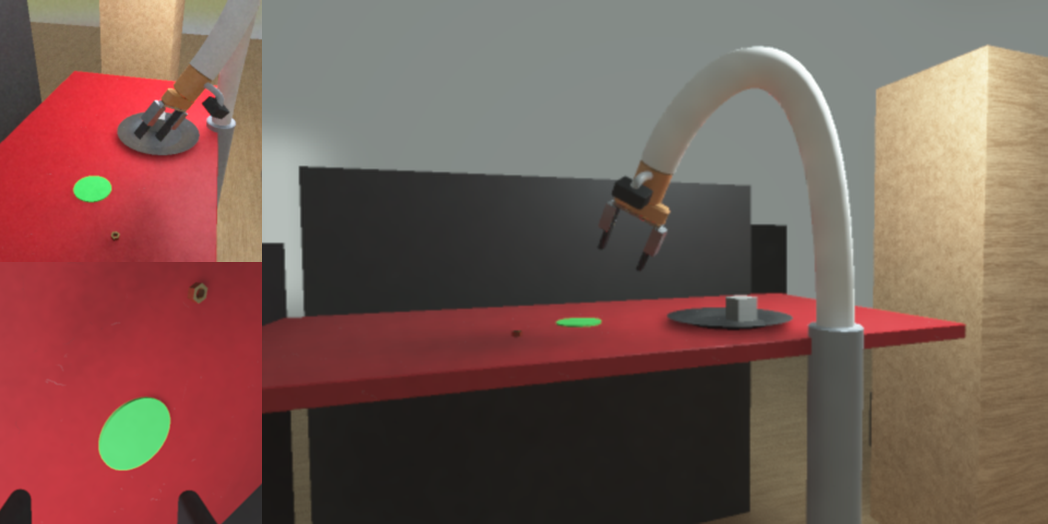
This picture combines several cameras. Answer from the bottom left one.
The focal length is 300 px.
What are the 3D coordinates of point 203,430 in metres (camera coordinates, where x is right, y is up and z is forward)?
(0.095, -0.050, 0.404)

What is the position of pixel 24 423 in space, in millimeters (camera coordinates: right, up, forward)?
(-93, -27, 256)

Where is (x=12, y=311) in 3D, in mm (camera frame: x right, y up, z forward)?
(-86, 59, 214)

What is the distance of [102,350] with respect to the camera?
26.9 cm

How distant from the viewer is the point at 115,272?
24.6cm

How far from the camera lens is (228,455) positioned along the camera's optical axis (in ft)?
1.52

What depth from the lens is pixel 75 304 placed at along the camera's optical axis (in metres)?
0.24

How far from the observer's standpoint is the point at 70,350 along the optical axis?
0.827 ft

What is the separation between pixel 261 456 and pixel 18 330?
0.45m

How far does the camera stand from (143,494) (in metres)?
0.39

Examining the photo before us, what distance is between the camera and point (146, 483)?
38.5 cm

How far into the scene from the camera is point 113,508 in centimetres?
36.9

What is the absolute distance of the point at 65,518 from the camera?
33.2 cm
